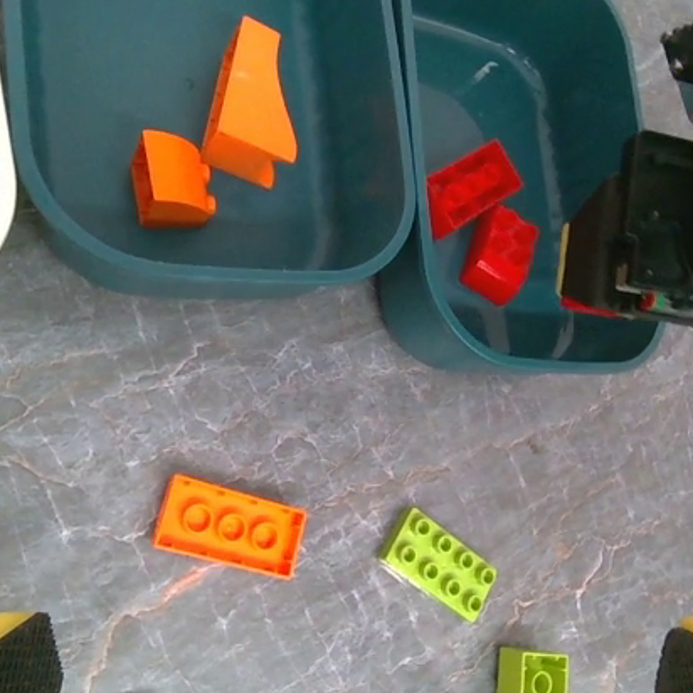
If you rotated this photo by 180 degrees, would the small lime brick at (534, 682) be the higher of the two, compared with the orange brick at (231, 525)?
A) yes
B) no
A
Measuring distance in pixels from the image's bottom edge, which of the small lime brick at (534, 682) or the orange brick at (231, 525) is closer?
A) the small lime brick
B) the orange brick
A
If the orange brick at (231, 525) is tapped gently on its left side as the camera sees it, so it shifts a bit, are the small lime brick at (534, 682) and the orange brick at (231, 525) further apart or closer together afterwards?
A) further apart
B) closer together
B
If you tore the picture into two strips with a vertical tear separating the small lime brick at (534, 682) from the orange brick at (231, 525), which strip would the small lime brick at (534, 682) be on, the left or right strip?
A) right
B) left
A
